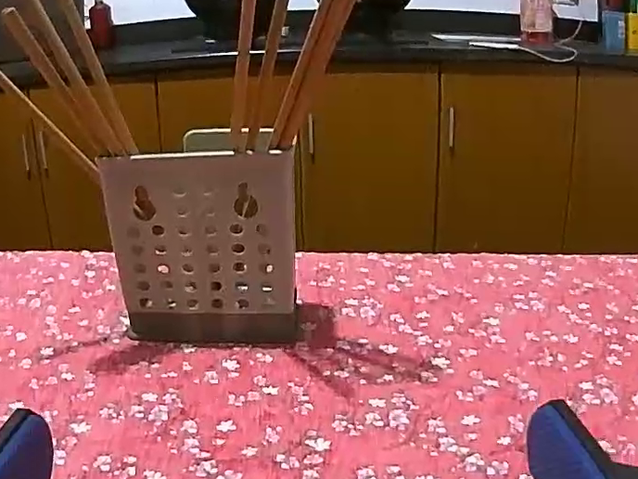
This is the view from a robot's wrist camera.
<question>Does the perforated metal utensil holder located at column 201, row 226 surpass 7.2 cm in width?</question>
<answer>Yes</answer>
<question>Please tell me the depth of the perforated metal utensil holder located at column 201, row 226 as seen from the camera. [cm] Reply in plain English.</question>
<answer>Depth: 38.1 cm.</answer>
